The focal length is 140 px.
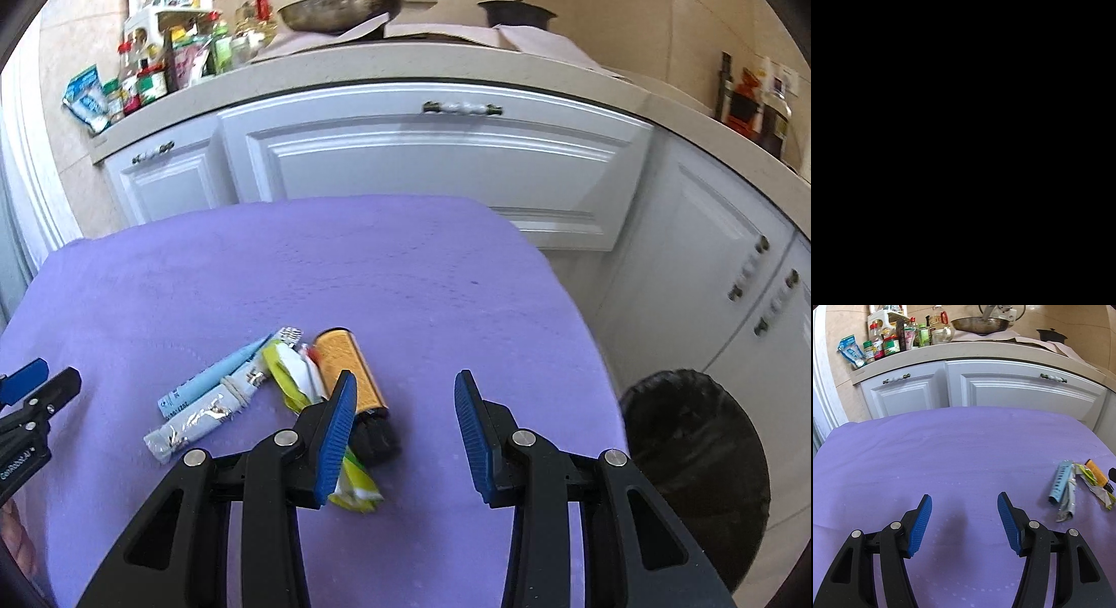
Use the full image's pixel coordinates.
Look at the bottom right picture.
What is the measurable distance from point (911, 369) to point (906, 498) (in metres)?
0.48

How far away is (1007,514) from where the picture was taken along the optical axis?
9.0cm

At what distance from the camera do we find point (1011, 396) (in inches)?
18.80

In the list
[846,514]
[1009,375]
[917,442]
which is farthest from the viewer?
[1009,375]

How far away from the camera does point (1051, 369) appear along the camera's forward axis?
0.39 metres

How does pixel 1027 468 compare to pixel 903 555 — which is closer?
pixel 903 555

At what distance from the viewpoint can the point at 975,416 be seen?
0.966 feet

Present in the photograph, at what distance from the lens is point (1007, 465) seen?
0.644 ft

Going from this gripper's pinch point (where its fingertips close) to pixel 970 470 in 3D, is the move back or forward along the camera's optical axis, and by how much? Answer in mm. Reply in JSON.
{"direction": "forward", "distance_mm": 63}

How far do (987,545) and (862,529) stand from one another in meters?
0.15

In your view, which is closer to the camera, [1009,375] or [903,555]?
[903,555]

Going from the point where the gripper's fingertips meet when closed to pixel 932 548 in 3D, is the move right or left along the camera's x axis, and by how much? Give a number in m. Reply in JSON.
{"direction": "left", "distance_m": 0.032}

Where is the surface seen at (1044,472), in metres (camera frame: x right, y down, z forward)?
(0.115, 0.023, 0.182)

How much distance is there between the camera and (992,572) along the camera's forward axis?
0.326 ft

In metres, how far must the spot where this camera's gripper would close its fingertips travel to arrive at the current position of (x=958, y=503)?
0.03

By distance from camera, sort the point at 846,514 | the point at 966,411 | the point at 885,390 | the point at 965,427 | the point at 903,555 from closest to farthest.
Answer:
1. the point at 903,555
2. the point at 846,514
3. the point at 965,427
4. the point at 966,411
5. the point at 885,390

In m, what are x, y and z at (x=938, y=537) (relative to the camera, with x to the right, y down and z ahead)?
(-0.027, 0.084, 0.129)

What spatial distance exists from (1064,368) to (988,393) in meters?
0.36

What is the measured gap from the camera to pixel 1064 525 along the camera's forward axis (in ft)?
0.40

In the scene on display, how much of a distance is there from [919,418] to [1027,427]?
230mm

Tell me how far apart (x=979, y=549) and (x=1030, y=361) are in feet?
1.89

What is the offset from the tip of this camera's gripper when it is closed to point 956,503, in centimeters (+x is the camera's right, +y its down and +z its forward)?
(-0.9, 1.5, 2.9)

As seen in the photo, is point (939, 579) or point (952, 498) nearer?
point (939, 579)

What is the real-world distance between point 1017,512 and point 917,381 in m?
0.55

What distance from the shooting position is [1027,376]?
0.42 metres

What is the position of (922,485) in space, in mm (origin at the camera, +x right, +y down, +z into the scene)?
(-54, 38, 178)

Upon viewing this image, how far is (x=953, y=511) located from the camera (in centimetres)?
15.1
